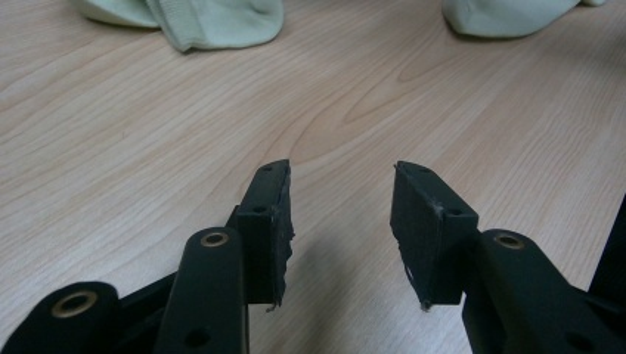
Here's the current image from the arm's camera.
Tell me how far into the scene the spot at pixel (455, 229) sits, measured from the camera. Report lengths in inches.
about 2.8 in

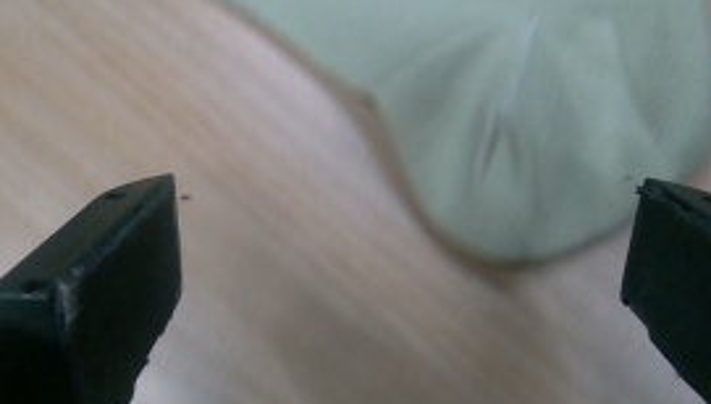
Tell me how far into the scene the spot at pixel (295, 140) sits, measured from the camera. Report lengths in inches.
about 5.6 in

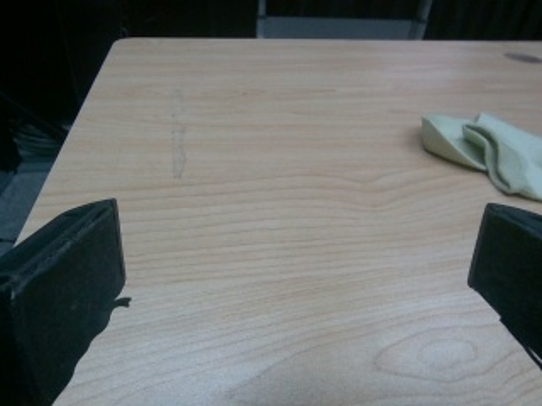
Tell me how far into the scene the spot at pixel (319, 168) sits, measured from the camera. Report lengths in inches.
about 10.0 in

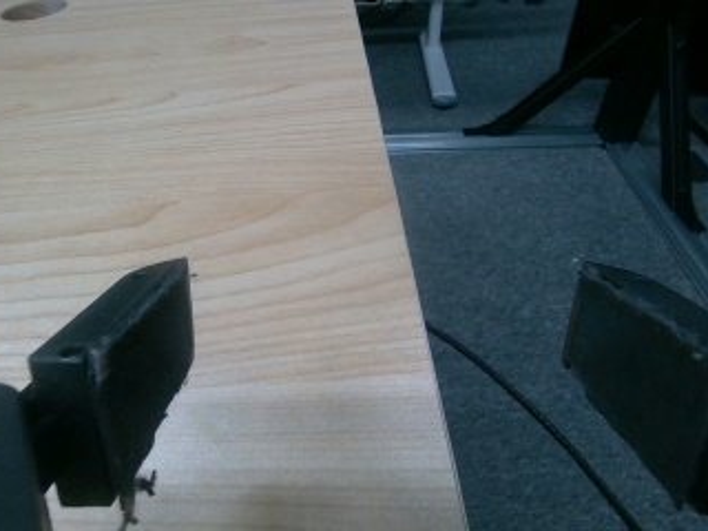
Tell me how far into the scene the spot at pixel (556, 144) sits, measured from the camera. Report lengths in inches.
about 50.8 in

